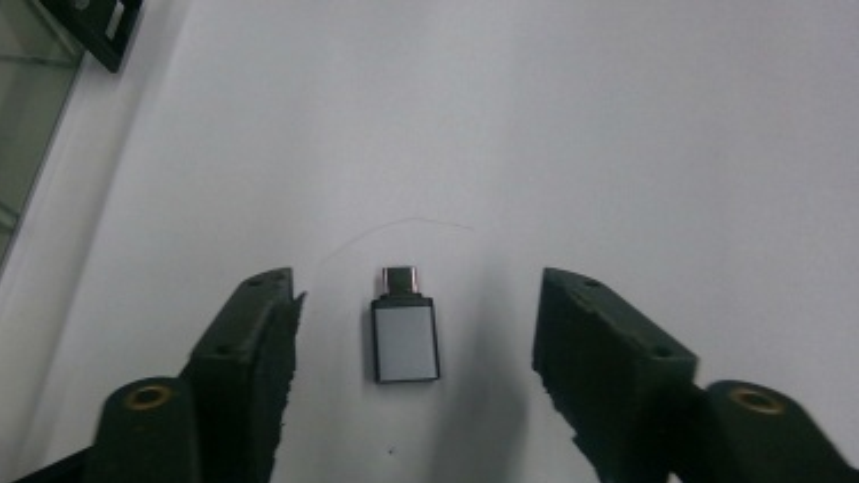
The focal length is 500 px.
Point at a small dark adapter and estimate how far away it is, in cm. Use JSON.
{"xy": [402, 310], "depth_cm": 11.2}
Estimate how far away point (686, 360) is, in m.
0.07
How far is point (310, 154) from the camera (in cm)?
13.1
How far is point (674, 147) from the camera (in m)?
0.14
